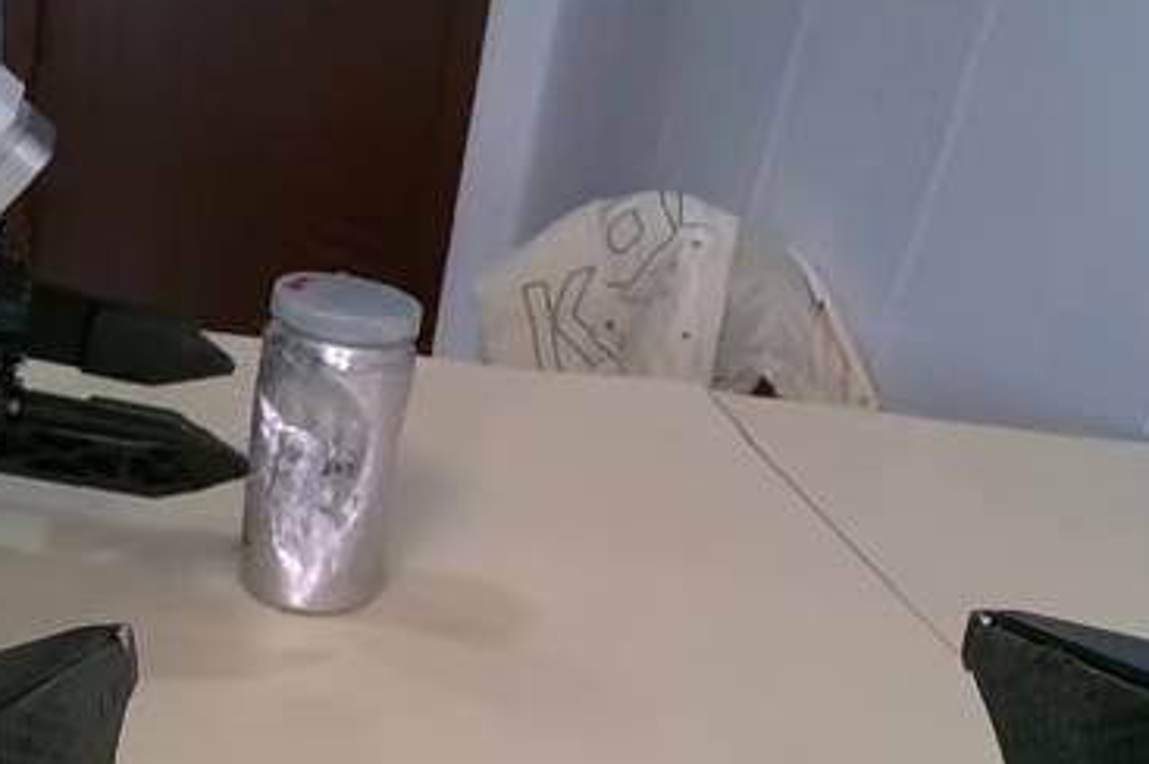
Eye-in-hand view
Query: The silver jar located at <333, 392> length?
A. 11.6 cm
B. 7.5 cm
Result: A. 11.6 cm
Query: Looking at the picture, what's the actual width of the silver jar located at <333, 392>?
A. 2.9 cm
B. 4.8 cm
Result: B. 4.8 cm
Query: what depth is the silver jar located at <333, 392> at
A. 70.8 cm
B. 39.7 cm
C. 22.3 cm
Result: B. 39.7 cm
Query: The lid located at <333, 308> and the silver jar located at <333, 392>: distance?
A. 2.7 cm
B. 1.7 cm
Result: A. 2.7 cm
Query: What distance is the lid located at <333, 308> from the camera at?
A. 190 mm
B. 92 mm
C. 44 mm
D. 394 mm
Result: D. 394 mm
